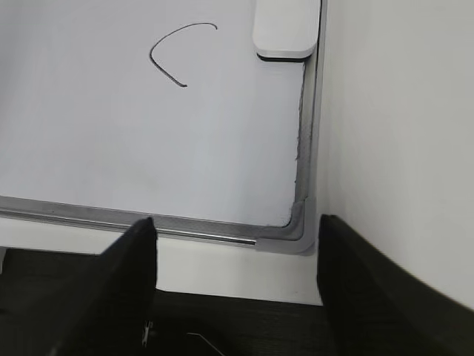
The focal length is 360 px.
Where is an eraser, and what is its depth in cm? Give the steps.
Pixel: (285, 28)
Opposite edges: (253, 28), (318, 29)
Apparent size = sqrt((318 - 253)^2 + (29 - 28)^2) = 65 px
Physical size ≈ 6.6 cm
Depth = focal length * physical size / apparent size = 360 * 6.6 / 65 = 36.6 cm
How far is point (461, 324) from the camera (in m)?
0.07
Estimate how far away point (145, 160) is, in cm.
34.2
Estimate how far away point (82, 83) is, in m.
0.38
